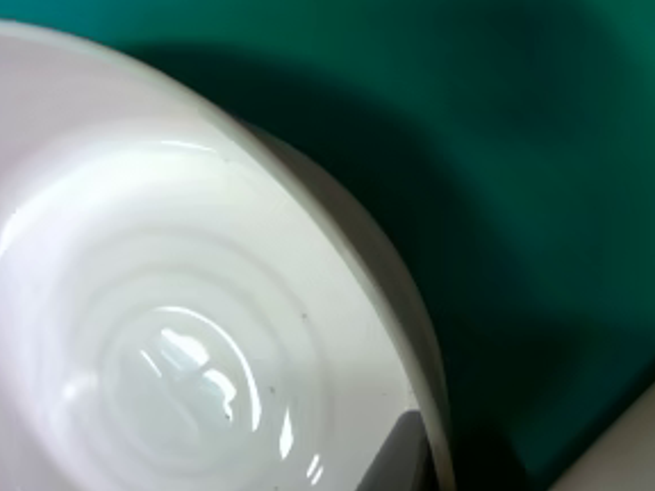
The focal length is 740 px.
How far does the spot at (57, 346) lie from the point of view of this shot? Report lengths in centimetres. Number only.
14
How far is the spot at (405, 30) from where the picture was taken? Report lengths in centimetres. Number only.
12
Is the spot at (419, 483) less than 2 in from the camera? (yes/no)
No
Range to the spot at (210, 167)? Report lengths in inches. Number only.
5
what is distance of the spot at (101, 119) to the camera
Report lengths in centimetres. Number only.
12
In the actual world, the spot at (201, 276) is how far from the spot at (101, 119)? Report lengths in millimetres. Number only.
30
